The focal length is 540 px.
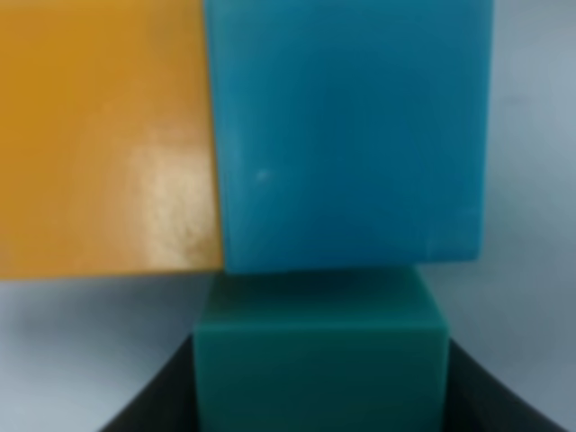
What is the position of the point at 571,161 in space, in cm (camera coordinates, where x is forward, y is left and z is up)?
(13.0, -6.8, 1.4)

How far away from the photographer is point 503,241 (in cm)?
13.4

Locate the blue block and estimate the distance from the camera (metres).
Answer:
(351, 135), 0.088 metres

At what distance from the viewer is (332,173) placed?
3.52 inches

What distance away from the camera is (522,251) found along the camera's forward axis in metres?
0.14

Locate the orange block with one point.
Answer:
[103,135]

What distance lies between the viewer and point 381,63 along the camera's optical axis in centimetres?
8.6

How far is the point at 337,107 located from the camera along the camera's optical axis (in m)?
0.09

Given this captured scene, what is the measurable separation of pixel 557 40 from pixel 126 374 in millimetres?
136

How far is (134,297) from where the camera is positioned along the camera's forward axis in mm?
145

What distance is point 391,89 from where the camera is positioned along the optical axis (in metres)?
0.09

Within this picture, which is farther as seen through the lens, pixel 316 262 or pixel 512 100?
pixel 512 100

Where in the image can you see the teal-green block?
[321,361]

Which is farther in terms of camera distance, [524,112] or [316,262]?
[524,112]

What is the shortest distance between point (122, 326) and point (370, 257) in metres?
0.08

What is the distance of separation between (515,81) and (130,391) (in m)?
0.13

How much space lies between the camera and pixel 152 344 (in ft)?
0.49

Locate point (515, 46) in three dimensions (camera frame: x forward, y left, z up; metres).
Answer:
(0.124, -0.052, 0.039)

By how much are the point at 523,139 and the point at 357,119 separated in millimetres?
61
